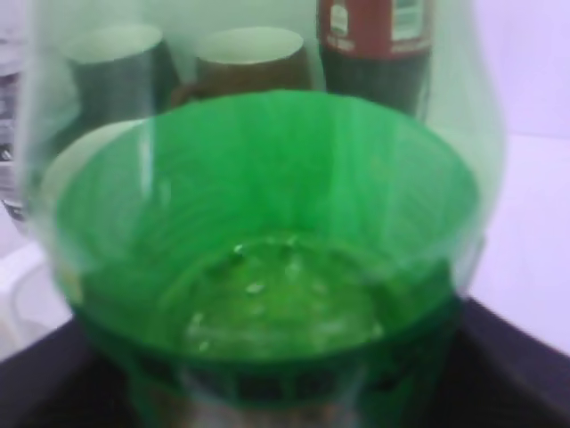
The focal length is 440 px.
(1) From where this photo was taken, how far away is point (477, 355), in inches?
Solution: 2.9
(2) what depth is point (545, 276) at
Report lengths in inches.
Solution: 7.1
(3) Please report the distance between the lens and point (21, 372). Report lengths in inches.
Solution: 2.6
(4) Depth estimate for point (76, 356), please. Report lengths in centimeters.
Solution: 7.1
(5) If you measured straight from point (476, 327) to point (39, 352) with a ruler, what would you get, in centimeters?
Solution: 7.5
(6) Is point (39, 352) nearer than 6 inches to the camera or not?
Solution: yes
